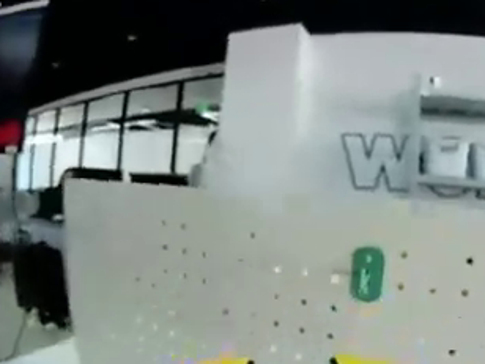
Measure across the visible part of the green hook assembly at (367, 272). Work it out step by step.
True size ≈ 4.5 cm
Edge pixels: (366, 302), (369, 246)
Size in pixels = √((369 - 366)² + (302 - 246)²) = 56 px
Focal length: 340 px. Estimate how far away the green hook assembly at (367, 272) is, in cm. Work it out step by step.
Distance from the camera = focal length × true size / size in pixels = 340 × 4.5 / 56 = 27.3 cm
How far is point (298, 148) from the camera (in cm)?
272.8
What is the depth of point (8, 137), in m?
0.482
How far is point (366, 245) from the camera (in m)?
0.252
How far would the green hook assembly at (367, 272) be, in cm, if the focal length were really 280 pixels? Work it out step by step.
Distance from the camera = focal length × true size / size in pixels = 280 × 4.5 / 56 = 22.5 cm
